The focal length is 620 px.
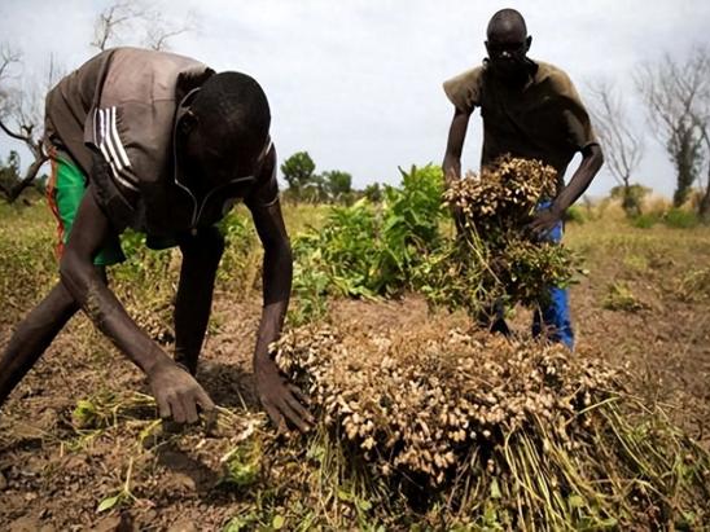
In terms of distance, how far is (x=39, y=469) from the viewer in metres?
2.40

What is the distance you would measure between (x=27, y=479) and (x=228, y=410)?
0.82 m

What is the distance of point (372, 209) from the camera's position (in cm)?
593

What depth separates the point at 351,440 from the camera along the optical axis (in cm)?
203

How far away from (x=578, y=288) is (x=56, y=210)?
6192mm

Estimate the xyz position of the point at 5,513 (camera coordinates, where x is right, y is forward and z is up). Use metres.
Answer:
(-1.19, 2.13, -0.84)

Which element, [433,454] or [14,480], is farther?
[14,480]

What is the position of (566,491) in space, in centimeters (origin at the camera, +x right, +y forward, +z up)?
(70, 204, -75)

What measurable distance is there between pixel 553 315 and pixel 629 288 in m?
4.56

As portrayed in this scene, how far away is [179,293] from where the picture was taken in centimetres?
281

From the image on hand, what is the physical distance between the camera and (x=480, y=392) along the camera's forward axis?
1.95 meters

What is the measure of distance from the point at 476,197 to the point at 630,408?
113 cm

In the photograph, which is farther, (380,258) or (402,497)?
(380,258)

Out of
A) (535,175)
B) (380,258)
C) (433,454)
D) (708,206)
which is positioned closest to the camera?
(433,454)

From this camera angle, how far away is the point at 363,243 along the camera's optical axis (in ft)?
18.3

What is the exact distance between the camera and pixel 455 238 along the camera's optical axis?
3.06 metres

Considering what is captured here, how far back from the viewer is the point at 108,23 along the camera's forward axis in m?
19.0

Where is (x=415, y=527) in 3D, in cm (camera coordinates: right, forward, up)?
(19, 198, -83)

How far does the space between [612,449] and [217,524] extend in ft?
4.48

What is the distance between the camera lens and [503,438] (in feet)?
6.56

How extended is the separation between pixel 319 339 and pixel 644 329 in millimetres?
4204

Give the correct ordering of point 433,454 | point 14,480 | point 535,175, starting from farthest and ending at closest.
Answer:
point 535,175
point 14,480
point 433,454
